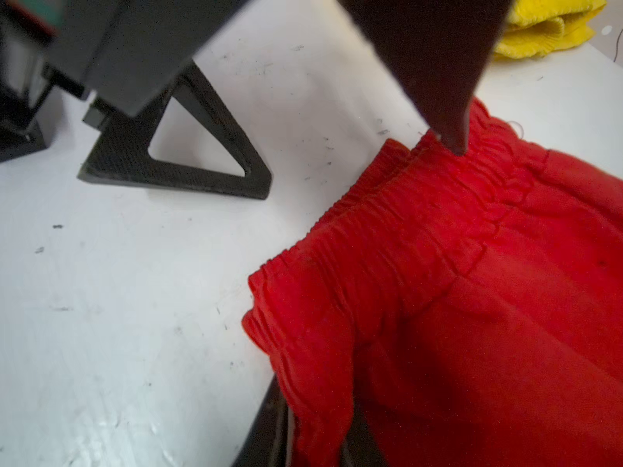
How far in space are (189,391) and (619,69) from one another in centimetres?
52.0

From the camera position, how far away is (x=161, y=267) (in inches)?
4.74

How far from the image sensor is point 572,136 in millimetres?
232

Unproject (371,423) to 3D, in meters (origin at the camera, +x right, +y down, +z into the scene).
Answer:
(0.025, 0.074, 0.110)

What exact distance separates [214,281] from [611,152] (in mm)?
343

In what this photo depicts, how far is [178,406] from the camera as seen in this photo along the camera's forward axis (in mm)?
101

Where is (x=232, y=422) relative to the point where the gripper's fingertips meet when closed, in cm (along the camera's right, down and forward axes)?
(-2.9, 1.9, 0.7)

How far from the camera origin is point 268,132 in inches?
6.56

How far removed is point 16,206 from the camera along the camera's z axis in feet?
0.39

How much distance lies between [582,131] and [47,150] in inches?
15.71

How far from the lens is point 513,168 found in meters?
0.14

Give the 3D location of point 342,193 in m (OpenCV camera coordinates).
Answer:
(0.019, -0.023, 0.157)

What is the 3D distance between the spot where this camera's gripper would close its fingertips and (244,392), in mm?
30

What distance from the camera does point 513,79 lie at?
25.5 cm

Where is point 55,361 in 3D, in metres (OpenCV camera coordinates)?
(-0.098, 0.046, 0.100)

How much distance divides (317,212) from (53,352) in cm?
12.6

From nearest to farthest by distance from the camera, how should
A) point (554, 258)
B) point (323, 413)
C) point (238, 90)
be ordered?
point (323, 413)
point (554, 258)
point (238, 90)

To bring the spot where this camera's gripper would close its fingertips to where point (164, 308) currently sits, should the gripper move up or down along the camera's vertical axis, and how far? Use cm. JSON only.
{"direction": "up", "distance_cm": 1.9}

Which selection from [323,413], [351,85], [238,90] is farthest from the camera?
[351,85]

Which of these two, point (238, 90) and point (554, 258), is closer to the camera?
point (554, 258)

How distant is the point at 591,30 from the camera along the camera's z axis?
0.31 meters

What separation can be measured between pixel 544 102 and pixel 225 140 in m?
0.30

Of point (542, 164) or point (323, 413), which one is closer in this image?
point (323, 413)

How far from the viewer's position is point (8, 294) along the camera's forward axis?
10.5 cm

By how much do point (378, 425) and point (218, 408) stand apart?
0.07 meters

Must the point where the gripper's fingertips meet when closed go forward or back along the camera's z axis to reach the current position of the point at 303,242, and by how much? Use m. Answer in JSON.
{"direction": "forward", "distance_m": 0.034}

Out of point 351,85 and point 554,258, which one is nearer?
point 554,258
